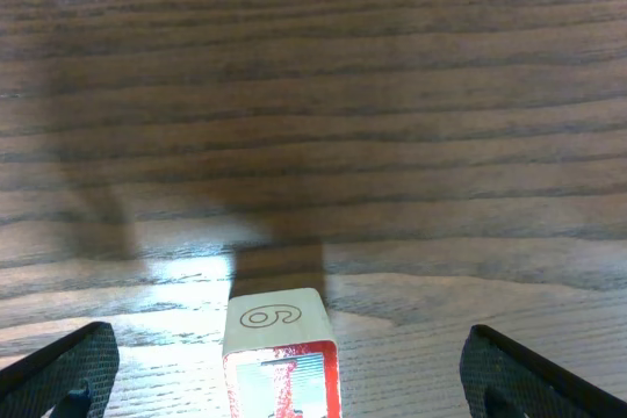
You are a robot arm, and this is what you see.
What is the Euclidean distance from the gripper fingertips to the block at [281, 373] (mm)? 9
